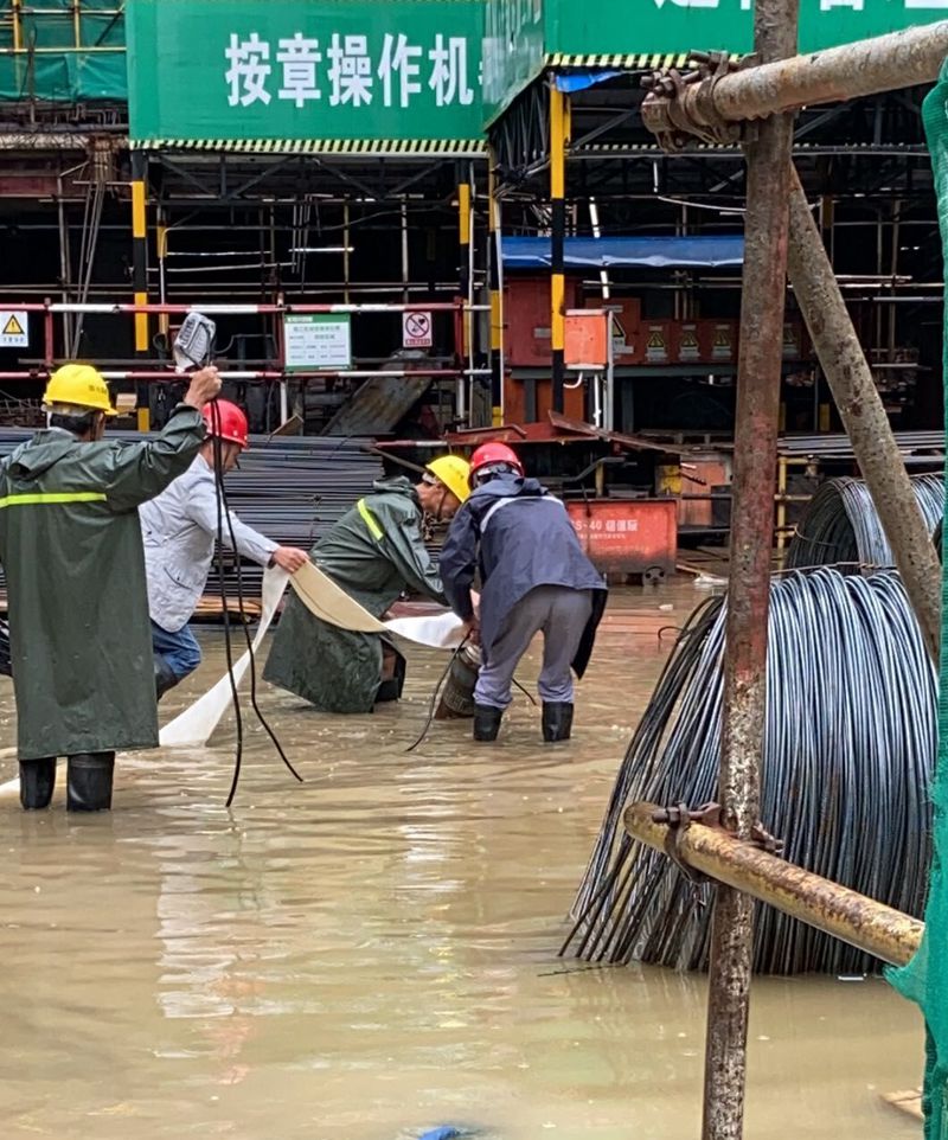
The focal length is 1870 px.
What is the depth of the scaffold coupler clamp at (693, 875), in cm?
366.4
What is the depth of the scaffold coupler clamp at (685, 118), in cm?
366.6
